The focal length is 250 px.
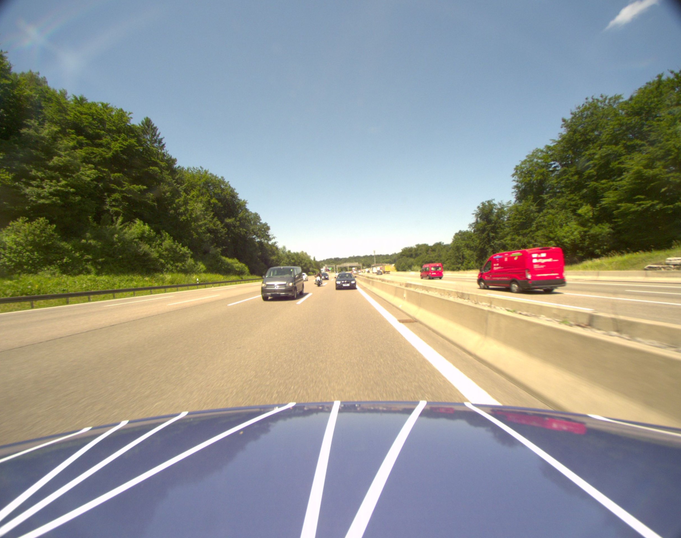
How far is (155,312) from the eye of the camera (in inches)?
462

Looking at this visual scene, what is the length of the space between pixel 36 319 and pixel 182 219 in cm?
3374

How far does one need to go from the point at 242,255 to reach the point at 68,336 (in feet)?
231

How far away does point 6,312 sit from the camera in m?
13.8

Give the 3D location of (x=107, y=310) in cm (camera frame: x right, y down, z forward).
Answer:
(-1231, 219, 1316)

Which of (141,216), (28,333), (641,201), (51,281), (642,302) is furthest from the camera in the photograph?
(141,216)

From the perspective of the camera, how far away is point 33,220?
22.4m

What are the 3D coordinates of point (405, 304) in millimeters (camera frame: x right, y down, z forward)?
(2343, 1299, 9249)

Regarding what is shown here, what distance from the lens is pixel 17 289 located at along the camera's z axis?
54.7ft

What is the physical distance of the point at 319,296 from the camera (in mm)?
17063

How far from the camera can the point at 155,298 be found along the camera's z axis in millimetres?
19454

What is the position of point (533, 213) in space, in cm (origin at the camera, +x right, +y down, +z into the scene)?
(3709, -1069, 4983)

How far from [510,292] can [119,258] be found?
35724 mm

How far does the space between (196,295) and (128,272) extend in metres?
13.4

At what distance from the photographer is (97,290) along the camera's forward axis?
2208 centimetres

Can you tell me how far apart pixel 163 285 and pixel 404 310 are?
1239 inches

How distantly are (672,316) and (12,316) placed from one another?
26.6 meters

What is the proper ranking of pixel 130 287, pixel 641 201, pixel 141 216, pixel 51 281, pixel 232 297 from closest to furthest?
pixel 232 297
pixel 51 281
pixel 130 287
pixel 641 201
pixel 141 216

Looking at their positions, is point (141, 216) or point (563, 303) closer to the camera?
point (563, 303)

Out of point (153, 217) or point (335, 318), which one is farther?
point (153, 217)

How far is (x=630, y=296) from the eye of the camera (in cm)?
1223

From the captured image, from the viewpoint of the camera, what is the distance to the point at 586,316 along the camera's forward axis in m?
8.09

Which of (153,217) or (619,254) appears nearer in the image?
(619,254)
